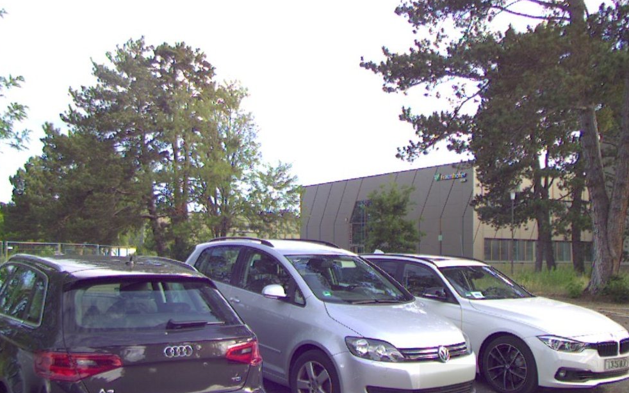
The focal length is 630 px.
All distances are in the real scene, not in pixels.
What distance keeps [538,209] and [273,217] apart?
61.9 ft

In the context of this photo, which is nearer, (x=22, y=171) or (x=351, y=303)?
(x=351, y=303)

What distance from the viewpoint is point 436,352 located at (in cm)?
572

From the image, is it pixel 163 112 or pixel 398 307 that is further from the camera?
pixel 163 112

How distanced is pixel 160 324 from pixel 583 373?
4973 mm

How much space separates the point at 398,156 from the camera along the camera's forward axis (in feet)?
72.0

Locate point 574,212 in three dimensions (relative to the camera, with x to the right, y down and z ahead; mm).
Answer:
(16511, 1036, 41918)

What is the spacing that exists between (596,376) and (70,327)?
5945 mm

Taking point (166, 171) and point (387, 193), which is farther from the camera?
point (387, 193)

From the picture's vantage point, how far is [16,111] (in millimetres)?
11033

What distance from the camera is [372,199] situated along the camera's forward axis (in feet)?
167

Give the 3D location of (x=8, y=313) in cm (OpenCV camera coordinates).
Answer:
(-201, 74, 395)

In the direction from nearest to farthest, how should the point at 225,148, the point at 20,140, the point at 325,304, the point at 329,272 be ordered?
the point at 325,304 → the point at 329,272 → the point at 20,140 → the point at 225,148

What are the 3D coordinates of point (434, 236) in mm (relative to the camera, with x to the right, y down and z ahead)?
(11628, 3802, 62706)

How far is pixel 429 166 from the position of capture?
63691 mm

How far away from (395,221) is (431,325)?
42.5m

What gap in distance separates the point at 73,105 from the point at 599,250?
40.8m

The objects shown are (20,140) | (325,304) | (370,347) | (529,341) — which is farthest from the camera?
(20,140)

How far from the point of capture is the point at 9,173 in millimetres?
70787

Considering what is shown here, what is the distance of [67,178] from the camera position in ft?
154

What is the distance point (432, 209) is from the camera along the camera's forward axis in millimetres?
63284

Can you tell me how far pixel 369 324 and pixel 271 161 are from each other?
40505mm

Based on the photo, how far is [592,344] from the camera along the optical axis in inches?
274
